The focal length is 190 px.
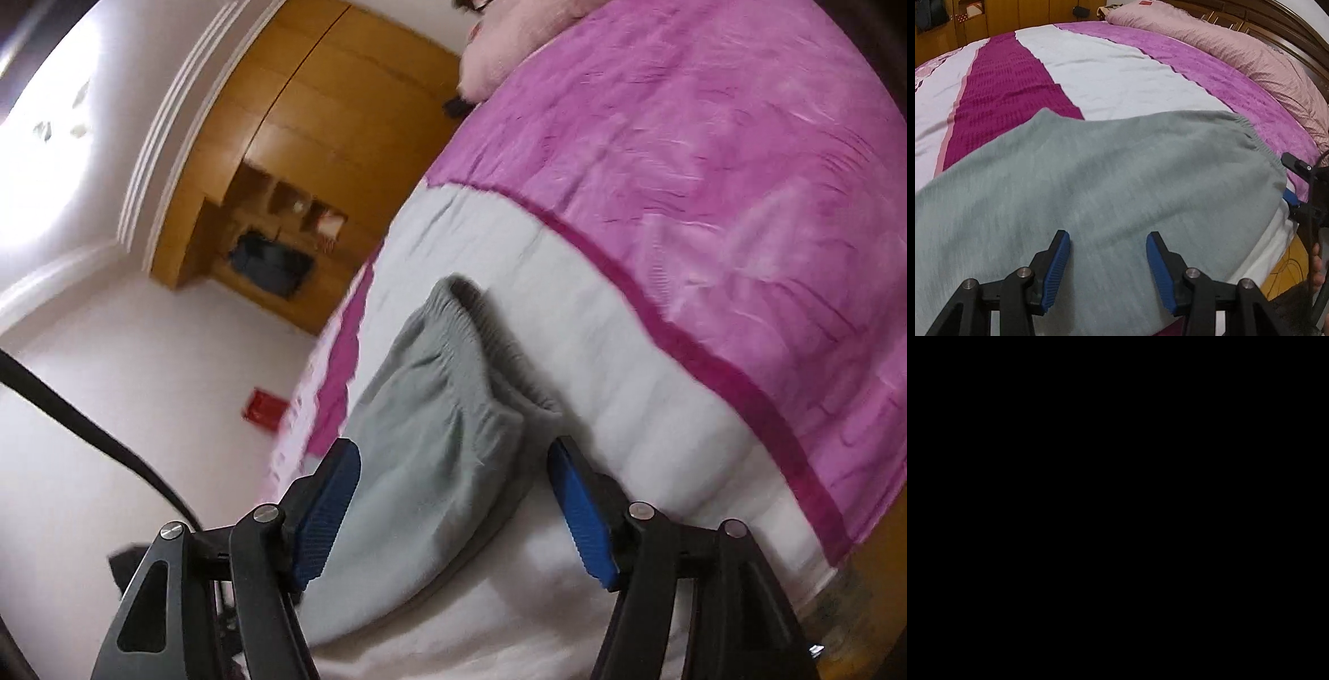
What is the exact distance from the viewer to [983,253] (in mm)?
98

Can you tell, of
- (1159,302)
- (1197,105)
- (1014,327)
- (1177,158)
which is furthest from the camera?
(1197,105)

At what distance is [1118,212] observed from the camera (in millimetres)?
139

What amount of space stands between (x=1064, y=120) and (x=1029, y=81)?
18.5 cm

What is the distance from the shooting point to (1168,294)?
0.223 feet

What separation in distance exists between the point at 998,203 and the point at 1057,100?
173 millimetres

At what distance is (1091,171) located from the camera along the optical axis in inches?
6.41

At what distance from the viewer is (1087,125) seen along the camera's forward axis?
196 millimetres

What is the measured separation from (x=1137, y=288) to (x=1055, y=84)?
11.93 inches

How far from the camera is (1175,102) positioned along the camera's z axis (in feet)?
0.964

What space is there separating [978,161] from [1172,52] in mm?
656

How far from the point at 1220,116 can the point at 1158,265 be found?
0.844 ft

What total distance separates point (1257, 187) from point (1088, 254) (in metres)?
0.202

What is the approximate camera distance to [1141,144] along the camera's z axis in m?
0.195

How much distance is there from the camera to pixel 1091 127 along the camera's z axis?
197mm

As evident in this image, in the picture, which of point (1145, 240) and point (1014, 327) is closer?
point (1014, 327)

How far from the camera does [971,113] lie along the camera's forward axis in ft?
0.716

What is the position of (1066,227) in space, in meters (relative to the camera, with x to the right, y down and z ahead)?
(-0.039, 0.041, 0.125)

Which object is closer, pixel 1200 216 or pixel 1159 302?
pixel 1159 302

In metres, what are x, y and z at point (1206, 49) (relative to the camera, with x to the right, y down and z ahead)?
(0.394, -0.547, 0.704)

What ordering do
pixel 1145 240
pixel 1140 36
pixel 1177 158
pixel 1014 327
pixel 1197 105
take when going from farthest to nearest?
1. pixel 1140 36
2. pixel 1197 105
3. pixel 1177 158
4. pixel 1145 240
5. pixel 1014 327

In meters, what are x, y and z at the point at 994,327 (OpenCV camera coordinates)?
(-0.074, 0.094, 0.066)

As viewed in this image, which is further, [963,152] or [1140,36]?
[1140,36]
